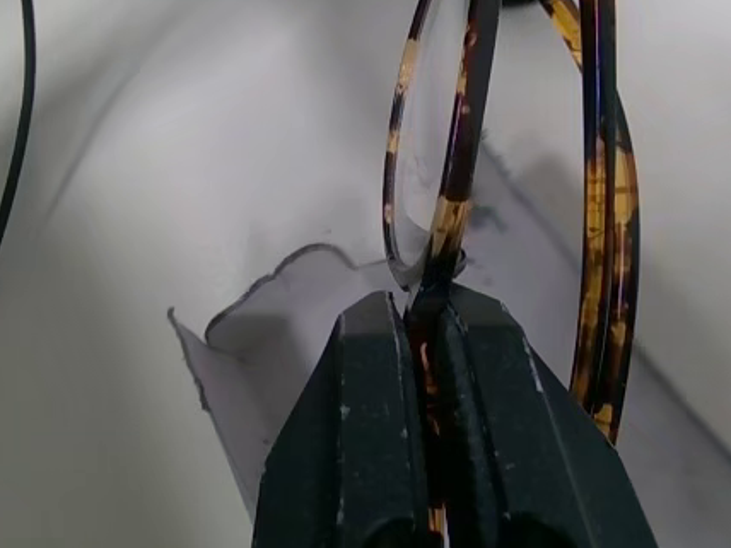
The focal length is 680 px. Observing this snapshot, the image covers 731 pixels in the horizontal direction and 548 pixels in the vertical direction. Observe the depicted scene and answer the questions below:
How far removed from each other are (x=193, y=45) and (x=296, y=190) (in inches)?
4.96

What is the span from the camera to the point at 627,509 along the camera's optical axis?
0.062 m

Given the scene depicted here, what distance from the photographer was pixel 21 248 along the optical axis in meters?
0.307

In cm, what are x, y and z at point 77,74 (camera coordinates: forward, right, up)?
(36.1, -15.5, 10.8)

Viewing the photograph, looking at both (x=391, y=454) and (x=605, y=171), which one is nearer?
(x=391, y=454)

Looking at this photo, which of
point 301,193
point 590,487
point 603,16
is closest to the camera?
point 590,487

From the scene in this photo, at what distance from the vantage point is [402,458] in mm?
62

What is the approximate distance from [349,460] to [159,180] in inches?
10.02

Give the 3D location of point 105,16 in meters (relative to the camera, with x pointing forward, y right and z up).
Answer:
(0.381, -0.148, 0.147)

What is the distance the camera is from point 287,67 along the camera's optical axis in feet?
0.978

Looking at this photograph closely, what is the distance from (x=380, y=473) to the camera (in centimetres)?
6.1

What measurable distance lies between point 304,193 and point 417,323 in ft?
0.585

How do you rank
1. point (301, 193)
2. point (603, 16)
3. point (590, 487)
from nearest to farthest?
point (590, 487), point (603, 16), point (301, 193)

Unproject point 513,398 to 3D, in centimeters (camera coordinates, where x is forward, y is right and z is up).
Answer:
(6.8, 1.5, -1.2)

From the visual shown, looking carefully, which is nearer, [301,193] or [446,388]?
[446,388]

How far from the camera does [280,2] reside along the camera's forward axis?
32.5cm

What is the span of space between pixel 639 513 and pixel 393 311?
3.5 centimetres

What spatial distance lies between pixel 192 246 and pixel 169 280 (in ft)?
0.053

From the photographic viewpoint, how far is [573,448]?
2.55 inches

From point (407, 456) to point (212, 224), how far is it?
21.8cm

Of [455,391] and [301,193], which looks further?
[301,193]

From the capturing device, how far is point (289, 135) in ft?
0.906

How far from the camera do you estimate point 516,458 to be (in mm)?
62
